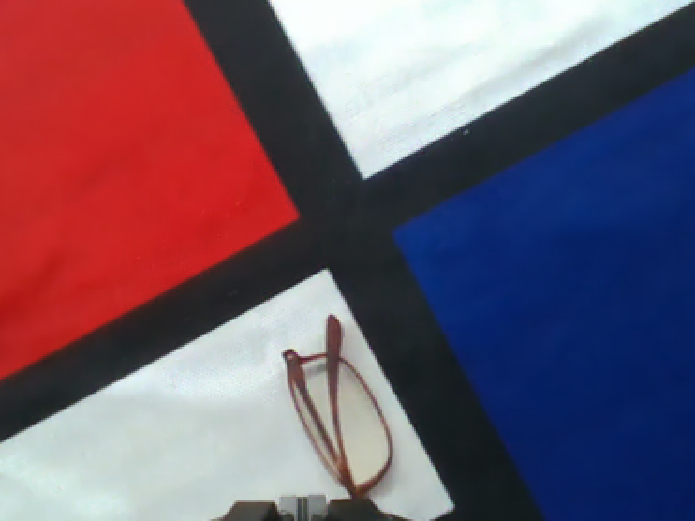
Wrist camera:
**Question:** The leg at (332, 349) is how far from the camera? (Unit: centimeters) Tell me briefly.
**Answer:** Looks like 30.2 centimeters.

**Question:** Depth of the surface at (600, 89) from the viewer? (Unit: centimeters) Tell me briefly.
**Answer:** Looks like 30.5 centimeters.

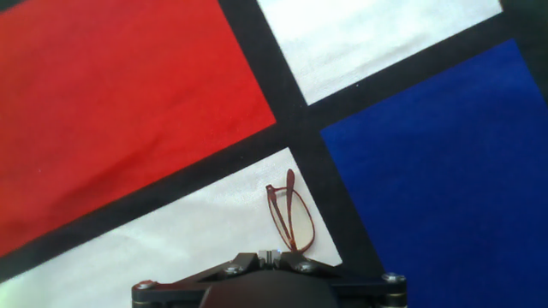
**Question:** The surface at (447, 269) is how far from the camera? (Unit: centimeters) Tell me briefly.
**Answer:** Looks like 30.0 centimeters.

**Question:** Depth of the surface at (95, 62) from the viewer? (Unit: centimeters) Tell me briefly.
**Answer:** Looks like 28.5 centimeters.

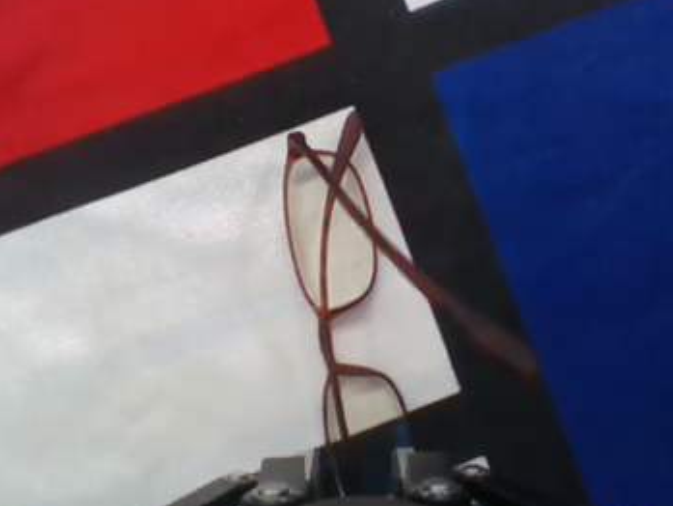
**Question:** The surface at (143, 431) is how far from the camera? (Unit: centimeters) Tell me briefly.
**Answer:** Looks like 27.5 centimeters.

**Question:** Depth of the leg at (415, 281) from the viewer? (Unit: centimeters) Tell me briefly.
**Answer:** Looks like 27.4 centimeters.

